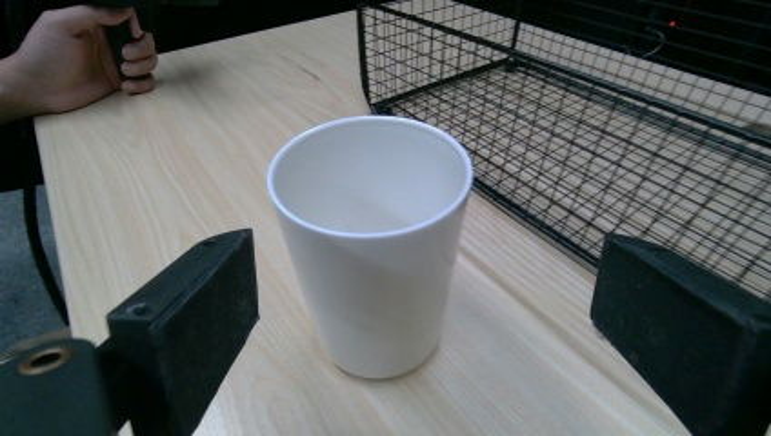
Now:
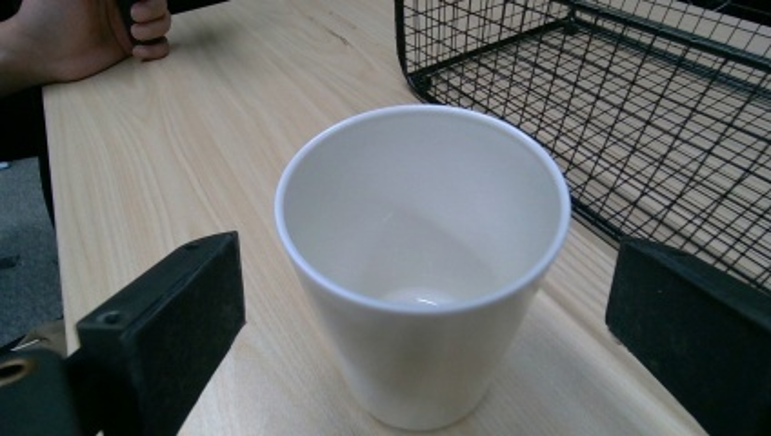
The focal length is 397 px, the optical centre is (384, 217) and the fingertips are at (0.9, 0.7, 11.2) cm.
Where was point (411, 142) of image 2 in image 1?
[368, 144]
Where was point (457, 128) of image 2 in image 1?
[402, 134]
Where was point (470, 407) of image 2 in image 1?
[421, 359]
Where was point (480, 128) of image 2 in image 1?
[420, 133]
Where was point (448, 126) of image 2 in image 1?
[395, 132]
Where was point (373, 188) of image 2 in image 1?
[340, 181]
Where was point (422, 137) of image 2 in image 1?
[376, 140]
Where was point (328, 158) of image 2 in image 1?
[304, 154]
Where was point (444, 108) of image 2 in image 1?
[392, 118]
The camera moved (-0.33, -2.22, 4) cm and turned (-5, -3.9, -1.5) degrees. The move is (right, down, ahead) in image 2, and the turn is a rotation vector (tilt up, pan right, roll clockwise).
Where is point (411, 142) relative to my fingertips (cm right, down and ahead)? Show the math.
In image 1: (368, 144)
Lens distortion: small
Without the rotation = (368, 144) rotated by (5, 3.9, 1.5) degrees = (397, 107)
Parallax in y = 107 − 142 = -35 px
Pixels from centre = 107 − 217 = -110 px
Depth = (focal length × move down − pixels from centre × move ahead) / parallax = (397 × (-2.22) − (-110) × 4) / (-35) = (-881.34 − (-440)) / (-35) = -441.34 / (-35) = 12.6 cm
Right of the camera = (x − centre x) × depth / focal length = (411 − 384) × 12.6 / 397 = 0.9 cm
Down from the camera = (y − centre y) × depth / focal length = (142 − 217) × 12.6 / 397 = -2.4 cm
From the fingertips = (right, down, depth) − fingertips = (0.9, -2.4, 12.6) − (0.9, 0.7, 11.2) = (0.0, -3.1, 1.4) cm
Between the fingers? no
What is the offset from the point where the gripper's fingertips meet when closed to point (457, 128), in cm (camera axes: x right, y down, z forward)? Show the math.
In image 1: (402, 134)
Lens distortion: small
Without the rotation = (402, 134) rotated by (5, 3.9, 1.5) degrees = (433, 97)
Parallax in y = 97 − 128 = -31 px
Pixels from centre = 97 − 217 = -120 px
Depth = (focal length × move down − pixels from centre × move ahead) / parallax = (397 × (-2.22) − (-120) × 4) / (-31) = (-881.34 − (-480)) / (-31) = -401.34 / (-31) = 12.9 cm
Right of the camera = (x − centre x) × depth / focal length = (457 − 384) × 12.9 / 397 = 2.4 cm
Down from the camera = (y − centre y) × depth / focal length = (128 − 217) × 12.9 / 397 = -2.9 cm
From the fingertips = (right, down, depth) − fingertips = (2.4, -2.9, 12.9) − (0.9, 0.7, 11.2) = (1.5, -3.6, 1.7) cm
Between the fingers? no
